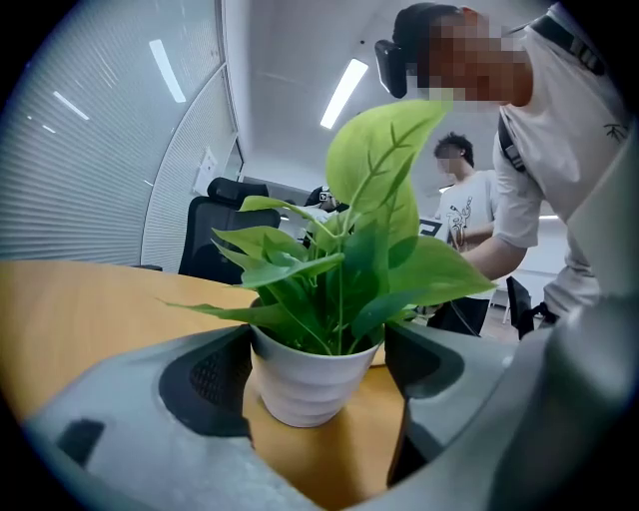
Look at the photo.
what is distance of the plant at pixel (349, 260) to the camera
That's 8.4 cm.
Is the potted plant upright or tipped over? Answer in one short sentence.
The potted plant is standing upright.
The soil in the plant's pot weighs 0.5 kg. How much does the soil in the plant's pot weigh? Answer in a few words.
It weighs 0.5 kg.
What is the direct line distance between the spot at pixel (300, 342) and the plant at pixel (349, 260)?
Somewhere around 6.1 cm.
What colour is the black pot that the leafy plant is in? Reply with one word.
White
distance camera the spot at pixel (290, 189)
About 325.6 cm from the camera.
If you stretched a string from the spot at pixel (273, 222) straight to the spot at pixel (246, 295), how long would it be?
I'd say 57.4 cm.
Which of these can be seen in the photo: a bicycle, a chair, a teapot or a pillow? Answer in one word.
Chair
